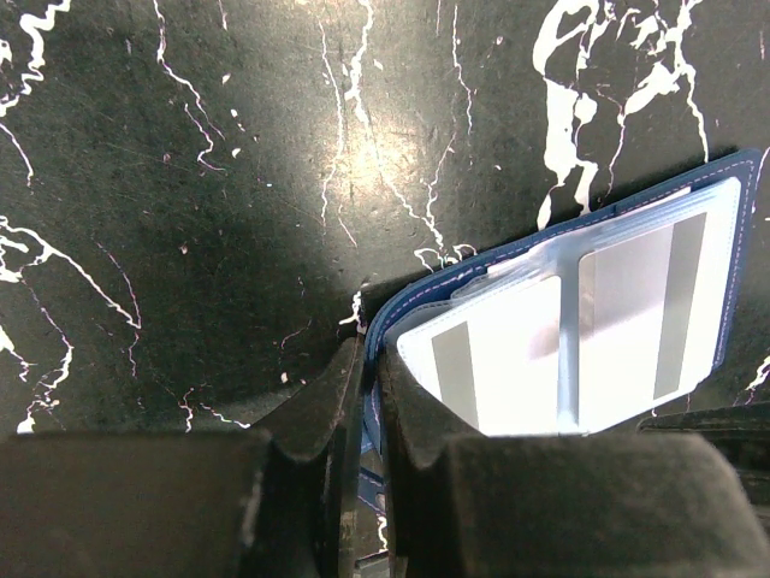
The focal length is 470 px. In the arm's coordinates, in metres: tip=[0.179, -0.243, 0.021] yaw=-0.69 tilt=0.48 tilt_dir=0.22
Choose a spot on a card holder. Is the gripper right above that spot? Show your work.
Card holder: at (699, 349)
Going straight down, the gripper lands at: (364, 340)
Offset right in the image ~ 0.138 m
Offset up in the image ~ -0.025 m
Image right, in the arm's axes = (cos(yaw), sin(yaw)) = (cos(-0.69), sin(-0.69)) = (0.771, -0.637)
Image up, in the arm's axes = (-sin(yaw), cos(yaw)) = (0.637, 0.771)
Move = offset right * image right + offset up * image up = 0.138 * (0.771, -0.637) + (-0.025) * (0.637, 0.771) = (0.090, -0.107) m
Goal = tip + move = (0.179, -0.243) + (0.090, -0.107) = (0.269, -0.350) m
Distance to move = sqrt(0.090**2 + (-0.107)**2) = 0.140 m
Lined up (within 0.02 m)? 0.140 >= 0.02, so no
